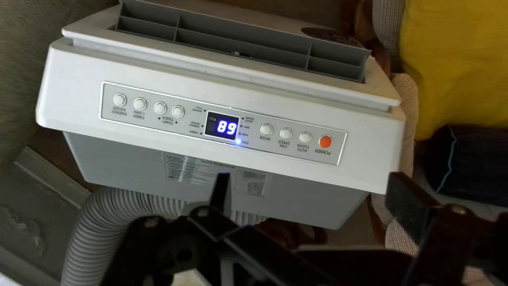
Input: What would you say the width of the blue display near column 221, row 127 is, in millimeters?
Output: 39 mm
